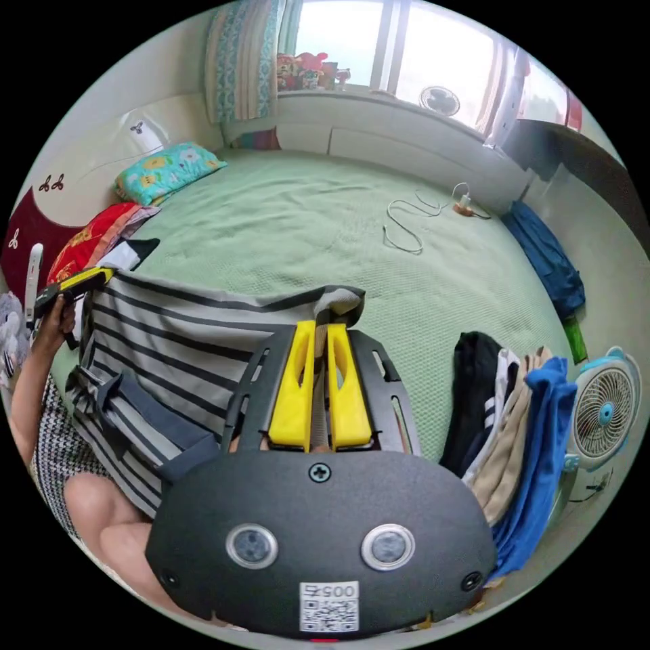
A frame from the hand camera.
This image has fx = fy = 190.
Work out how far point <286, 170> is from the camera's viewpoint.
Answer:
It's roughly 649 mm from the lens.
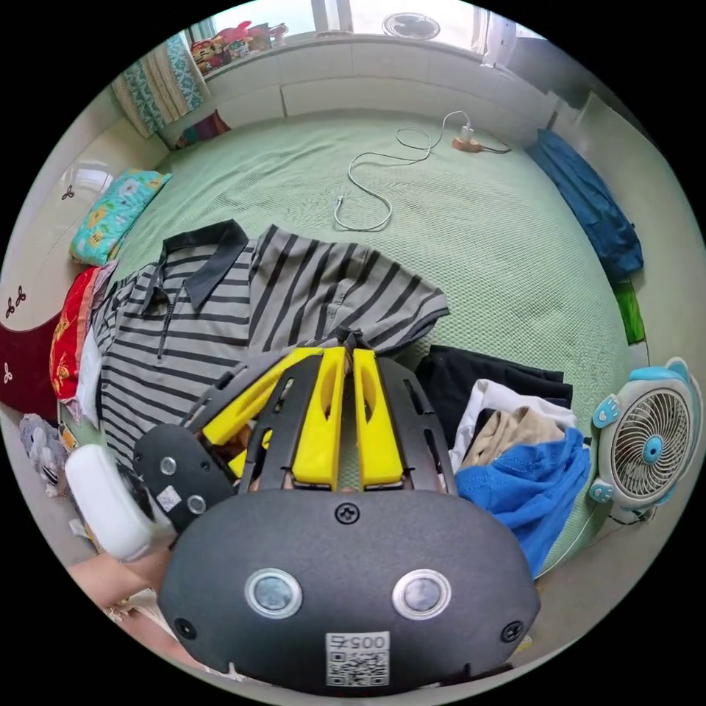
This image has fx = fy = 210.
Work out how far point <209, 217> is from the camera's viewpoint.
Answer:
It's roughly 351 mm from the lens.
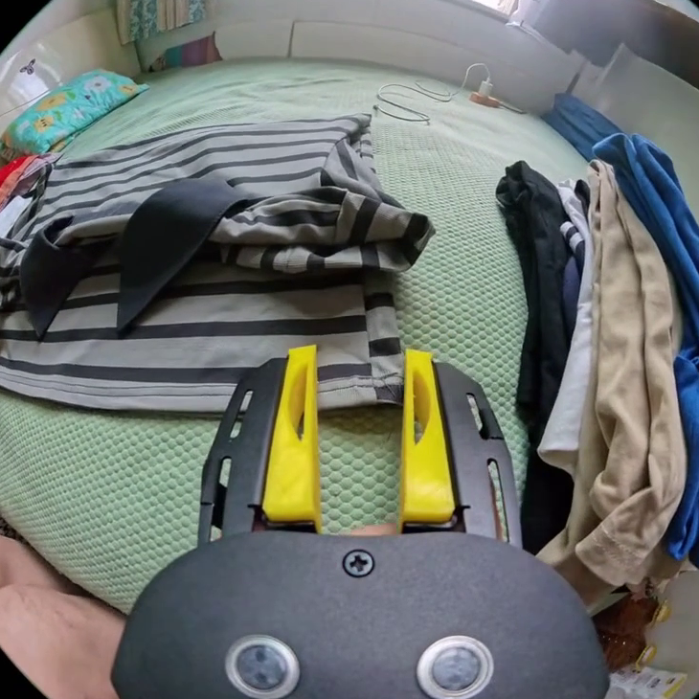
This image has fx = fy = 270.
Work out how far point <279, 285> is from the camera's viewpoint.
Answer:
It's roughly 173 mm from the lens.
